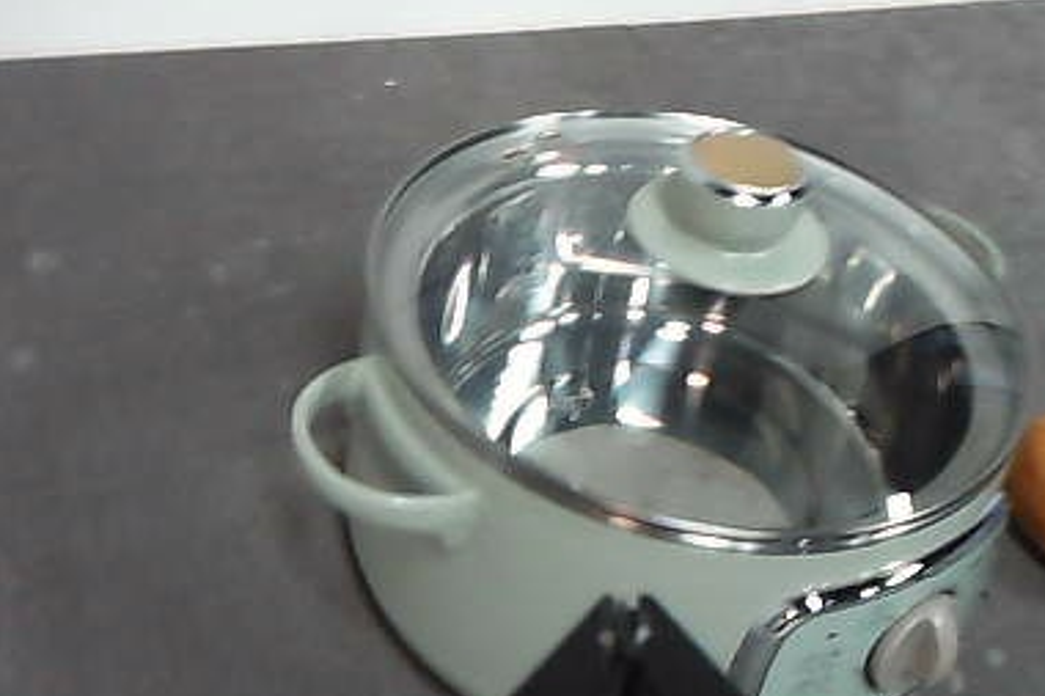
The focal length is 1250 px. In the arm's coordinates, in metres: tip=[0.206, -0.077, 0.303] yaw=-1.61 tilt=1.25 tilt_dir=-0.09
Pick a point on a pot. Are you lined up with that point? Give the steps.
Pot: at (661, 425)
Where the gripper would land if lowered straight down: below the picture
Gap right in the picture ≈ 0.057 m
Gap up in the picture ≈ 0.352 m
Picture right, in the arm's axes = (cos(yaw), sin(yaw)) = (cos(-1.61), sin(-1.61)) = (-0.039, -0.999)
Picture up, in the arm's axes = (-sin(yaw), cos(yaw)) = (0.999, -0.039)
Move = gap right × picture right + gap up × picture up = 0.057 × (-0.039, -0.999) + 0.352 × (0.999, -0.039) = (0.349, -0.071) m
New position = tip + move = (0.206, -0.077) + (0.349, -0.071) = (0.555, -0.148) m
Length of the move = √(0.349² + (-0.071)²) = 0.356 m
Lined up (within 0.02 m)? 0.356 ≥ 0.02, so no
